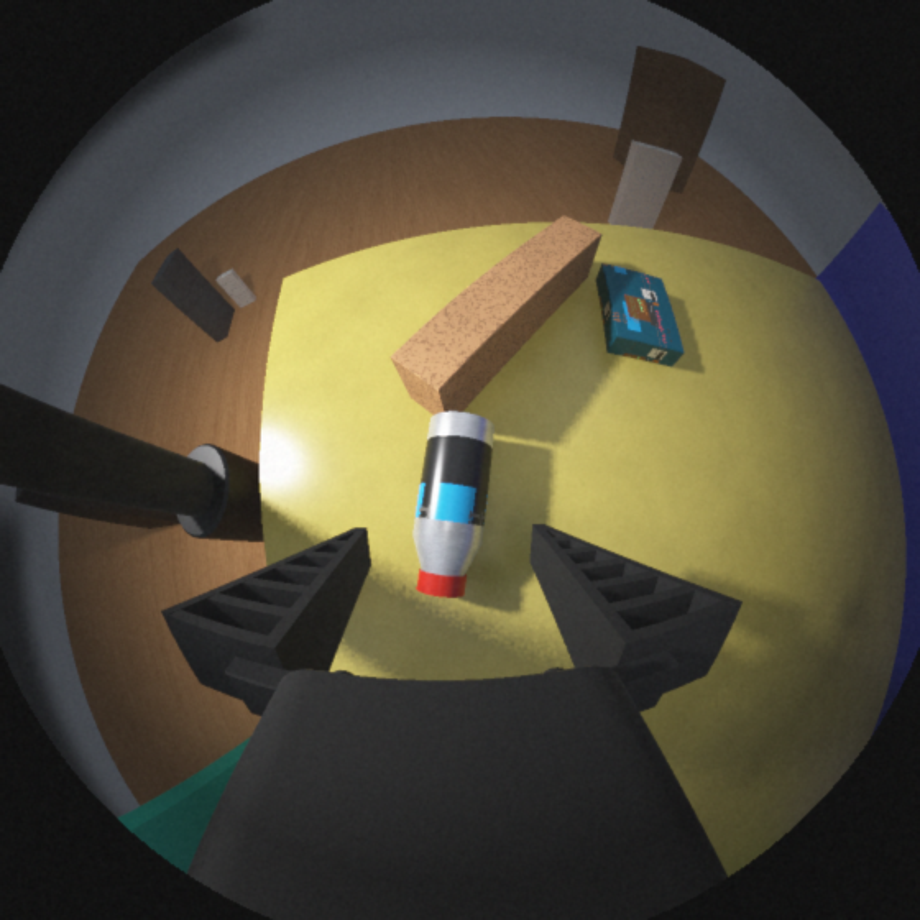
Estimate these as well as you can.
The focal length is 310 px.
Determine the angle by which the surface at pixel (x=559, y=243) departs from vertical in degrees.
90°.
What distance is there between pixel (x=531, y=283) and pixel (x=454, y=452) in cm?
13.1 centimetres.
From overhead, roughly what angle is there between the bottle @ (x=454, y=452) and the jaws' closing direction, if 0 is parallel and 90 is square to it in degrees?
82°.
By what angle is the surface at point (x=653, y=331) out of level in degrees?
0°.
